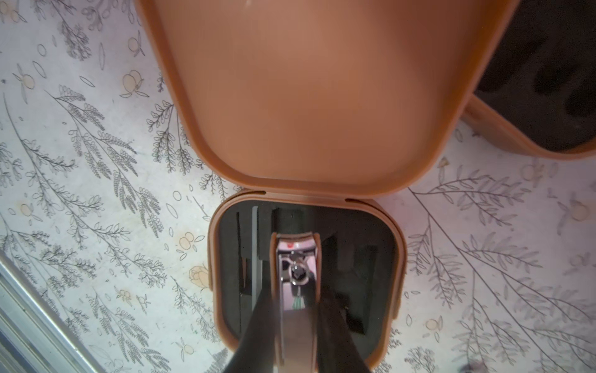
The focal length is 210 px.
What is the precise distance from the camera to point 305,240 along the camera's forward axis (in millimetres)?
84

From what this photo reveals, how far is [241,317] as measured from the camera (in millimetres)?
135

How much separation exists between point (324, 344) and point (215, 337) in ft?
0.44

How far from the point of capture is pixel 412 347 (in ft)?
0.46

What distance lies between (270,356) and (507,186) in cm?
14.1

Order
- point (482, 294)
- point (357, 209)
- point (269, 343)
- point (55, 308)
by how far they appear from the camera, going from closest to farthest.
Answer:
point (269, 343) → point (357, 209) → point (482, 294) → point (55, 308)

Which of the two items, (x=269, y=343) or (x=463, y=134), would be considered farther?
(x=463, y=134)

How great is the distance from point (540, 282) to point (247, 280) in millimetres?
171

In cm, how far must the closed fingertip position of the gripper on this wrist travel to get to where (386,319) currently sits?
6.5

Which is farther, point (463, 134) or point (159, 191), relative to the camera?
point (159, 191)

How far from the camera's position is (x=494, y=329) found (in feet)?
0.43

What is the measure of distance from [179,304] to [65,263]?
98 mm

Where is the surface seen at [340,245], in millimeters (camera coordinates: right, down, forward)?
(25, 31, 116)

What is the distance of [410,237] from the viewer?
12.5 cm

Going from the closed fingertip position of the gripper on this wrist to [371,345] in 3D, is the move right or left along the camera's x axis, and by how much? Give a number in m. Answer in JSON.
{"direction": "right", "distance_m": 0.047}

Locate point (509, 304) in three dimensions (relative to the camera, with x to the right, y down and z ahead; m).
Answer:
(0.129, 0.067, 0.125)

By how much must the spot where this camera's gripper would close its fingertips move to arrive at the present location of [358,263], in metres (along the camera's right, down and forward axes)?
(0.036, -0.008, 0.024)

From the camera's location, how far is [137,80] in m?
0.13

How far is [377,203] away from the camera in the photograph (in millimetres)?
122

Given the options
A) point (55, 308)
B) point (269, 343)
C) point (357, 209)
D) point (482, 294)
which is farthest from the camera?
point (55, 308)

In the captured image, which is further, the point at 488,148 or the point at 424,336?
the point at 424,336

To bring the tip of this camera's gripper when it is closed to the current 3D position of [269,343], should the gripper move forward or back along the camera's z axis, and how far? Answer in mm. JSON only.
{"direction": "back", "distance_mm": 23}

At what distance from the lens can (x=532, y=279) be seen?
0.12 m

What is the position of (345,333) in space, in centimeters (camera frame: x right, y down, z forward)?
(1.7, 4.5, 6.8)

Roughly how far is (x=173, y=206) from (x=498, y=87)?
0.612 feet

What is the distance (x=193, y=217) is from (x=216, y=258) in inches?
1.33

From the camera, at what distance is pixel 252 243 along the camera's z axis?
0.12 meters
